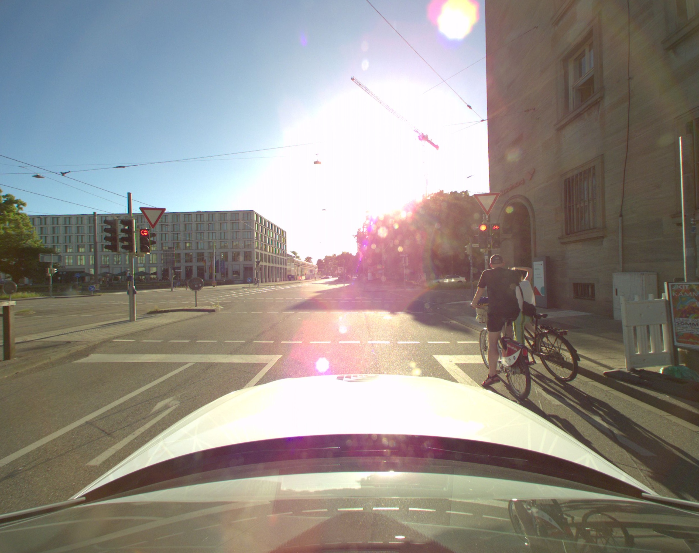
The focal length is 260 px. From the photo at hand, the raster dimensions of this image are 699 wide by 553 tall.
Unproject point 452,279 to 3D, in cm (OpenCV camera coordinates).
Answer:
(1223, 51, 3247)

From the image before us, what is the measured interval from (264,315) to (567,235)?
11.5 m

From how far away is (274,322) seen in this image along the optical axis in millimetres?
8990

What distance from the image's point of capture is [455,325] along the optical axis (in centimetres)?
834

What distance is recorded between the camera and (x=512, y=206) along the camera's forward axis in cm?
1287

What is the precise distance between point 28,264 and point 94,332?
49039 millimetres

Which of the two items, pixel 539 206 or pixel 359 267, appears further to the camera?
pixel 359 267

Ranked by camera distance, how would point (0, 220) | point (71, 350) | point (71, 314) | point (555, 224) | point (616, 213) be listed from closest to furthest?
point (71, 350), point (616, 213), point (555, 224), point (71, 314), point (0, 220)

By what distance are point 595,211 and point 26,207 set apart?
70.9m

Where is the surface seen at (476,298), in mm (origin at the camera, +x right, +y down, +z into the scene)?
(1952, 367, 4184)

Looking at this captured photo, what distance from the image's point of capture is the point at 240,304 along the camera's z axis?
14.7 m

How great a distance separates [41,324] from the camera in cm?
953

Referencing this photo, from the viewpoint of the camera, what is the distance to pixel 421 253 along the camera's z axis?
156ft

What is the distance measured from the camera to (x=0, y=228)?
37.7 metres

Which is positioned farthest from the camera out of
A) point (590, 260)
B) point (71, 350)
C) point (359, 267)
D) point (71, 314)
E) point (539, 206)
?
point (359, 267)

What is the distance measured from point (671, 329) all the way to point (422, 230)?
41.1 m

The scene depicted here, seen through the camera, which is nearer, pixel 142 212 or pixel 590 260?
pixel 590 260

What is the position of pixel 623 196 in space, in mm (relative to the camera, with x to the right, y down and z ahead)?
(7461, -2125, 7239)

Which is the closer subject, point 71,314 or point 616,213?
point 616,213

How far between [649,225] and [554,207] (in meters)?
3.42

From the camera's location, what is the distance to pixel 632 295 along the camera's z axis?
369 centimetres

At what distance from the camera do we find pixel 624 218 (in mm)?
7219

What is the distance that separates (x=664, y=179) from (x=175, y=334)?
13.1 m
